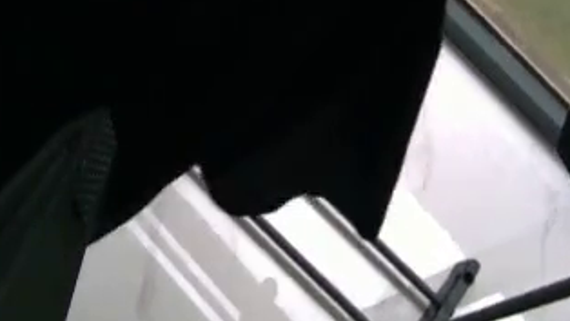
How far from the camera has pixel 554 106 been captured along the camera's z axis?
1.353 metres

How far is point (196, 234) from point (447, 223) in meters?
0.512

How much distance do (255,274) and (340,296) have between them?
15.3cm

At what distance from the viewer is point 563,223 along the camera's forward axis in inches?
51.00

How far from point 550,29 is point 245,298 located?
2.994 ft

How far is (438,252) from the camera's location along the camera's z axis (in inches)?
45.00

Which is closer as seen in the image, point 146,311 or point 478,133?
point 146,311

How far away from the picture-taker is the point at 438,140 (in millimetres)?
1259

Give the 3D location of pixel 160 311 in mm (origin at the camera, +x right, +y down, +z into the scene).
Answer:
(-191, 231, 912)

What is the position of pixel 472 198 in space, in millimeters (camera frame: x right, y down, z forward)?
(394, 79, 1230)

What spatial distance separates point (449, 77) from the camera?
4.431ft

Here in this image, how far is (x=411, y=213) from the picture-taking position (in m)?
1.158

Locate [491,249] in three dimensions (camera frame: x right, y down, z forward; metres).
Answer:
(0.419, 0.180, 1.194)

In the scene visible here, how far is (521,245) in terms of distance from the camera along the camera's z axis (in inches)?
48.27

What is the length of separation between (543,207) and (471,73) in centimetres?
34.7

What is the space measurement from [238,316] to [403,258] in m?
0.344

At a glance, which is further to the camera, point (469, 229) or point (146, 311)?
point (469, 229)

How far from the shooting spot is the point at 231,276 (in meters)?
0.975

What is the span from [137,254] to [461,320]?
52.7cm

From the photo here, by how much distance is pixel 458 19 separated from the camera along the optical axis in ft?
4.448
